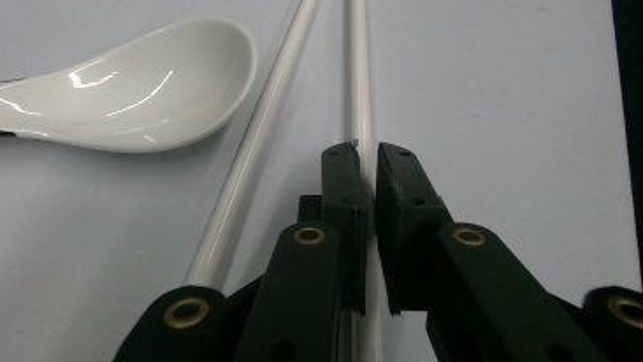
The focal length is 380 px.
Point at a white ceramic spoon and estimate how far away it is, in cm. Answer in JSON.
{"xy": [144, 99], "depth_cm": 10.3}
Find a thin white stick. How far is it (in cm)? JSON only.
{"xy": [209, 260], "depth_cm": 8.7}
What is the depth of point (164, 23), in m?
0.138
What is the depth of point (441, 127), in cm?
13.1
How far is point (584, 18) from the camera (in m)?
0.163
